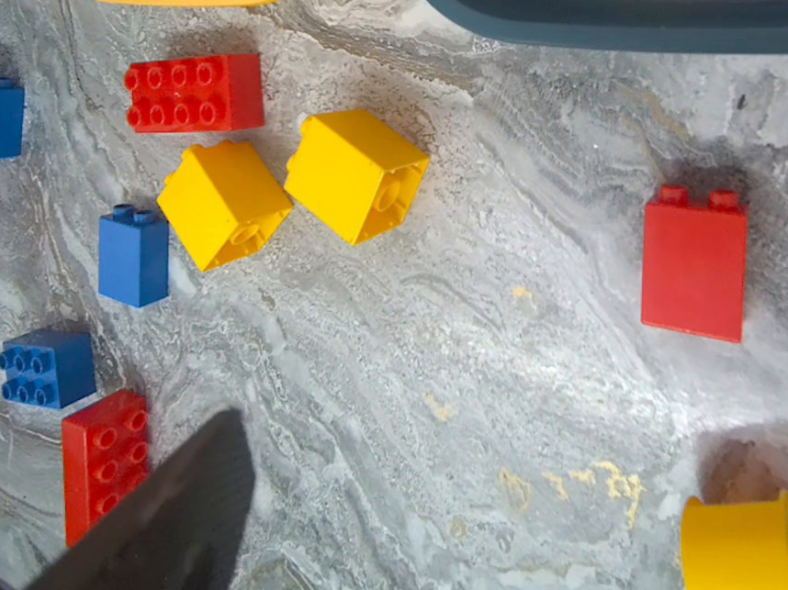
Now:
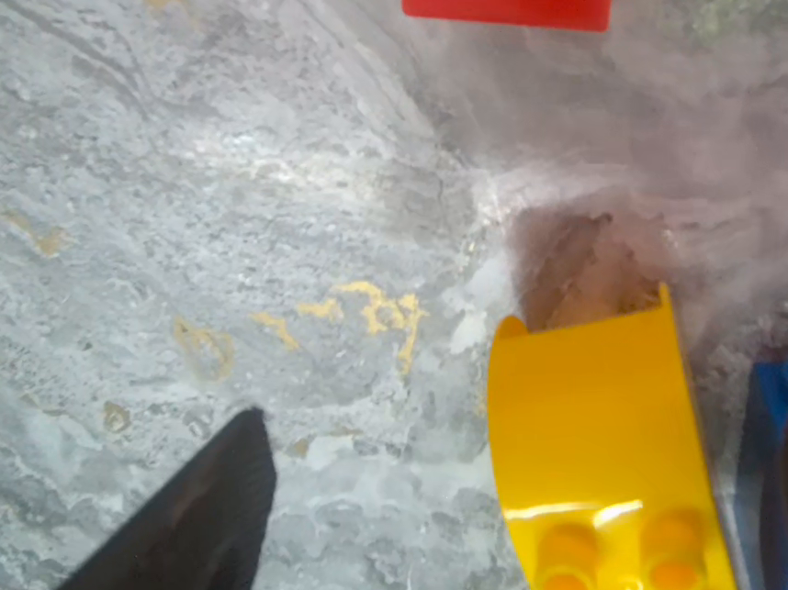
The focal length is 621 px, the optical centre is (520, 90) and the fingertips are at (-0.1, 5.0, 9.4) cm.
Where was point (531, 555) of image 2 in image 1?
out of view
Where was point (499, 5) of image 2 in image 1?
[686, 325]
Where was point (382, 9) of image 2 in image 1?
[627, 310]
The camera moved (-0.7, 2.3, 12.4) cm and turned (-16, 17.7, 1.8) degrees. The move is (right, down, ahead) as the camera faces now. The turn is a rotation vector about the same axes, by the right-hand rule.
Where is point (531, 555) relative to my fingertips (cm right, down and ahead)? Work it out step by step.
In image 1: out of view, so can't triangulate
Estimated depth: about 9.5 cm
Right of the camera: about 0.2 cm
Down from the camera: about 6.7 cm
From the fingertips = (right, down, depth) - fingertips = (0.2, 6.7, 9.5) - (-0.1, 5.0, 9.4) = (0.3, 1.7, 0.1) cm
Would closing now pinch that exact spot? maybe
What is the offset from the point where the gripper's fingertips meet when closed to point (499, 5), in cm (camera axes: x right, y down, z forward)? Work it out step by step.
In image 1: (686, 325)
Lens distortion: small, but non-square pixels can throw off triangulation
Estimated depth: about 9.3 cm
Right of the camera = (x - centre x) * depth / focal length = (499 - 520) * 9.3 / 621 = -0.3 cm
Down from the camera = (y - centre y) * depth / focal length = (5 - 90) * 9.3 / 621 = -1.3 cm
From the fingertips = (right, down, depth) - fingertips = (-0.3, -1.3, 9.3) - (-0.1, 5.0, 9.4) = (-0.2, -6.3, -0.1) cm
Would closing now pinch that exact spot? no
